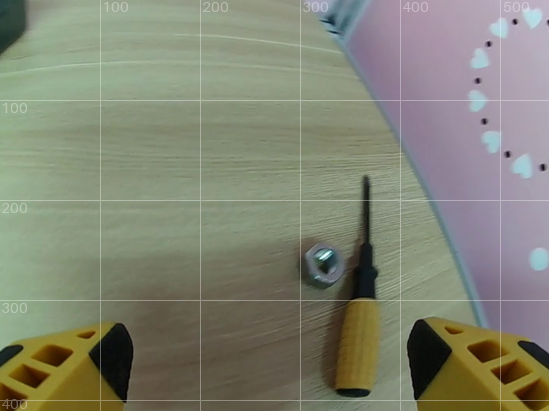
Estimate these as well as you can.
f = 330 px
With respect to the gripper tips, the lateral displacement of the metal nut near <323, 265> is 3 centimeters right.
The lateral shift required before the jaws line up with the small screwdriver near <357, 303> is 5 centimeters right.
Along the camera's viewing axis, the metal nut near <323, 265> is 18 centimeters out.
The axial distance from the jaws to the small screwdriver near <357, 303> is 6 centimeters.
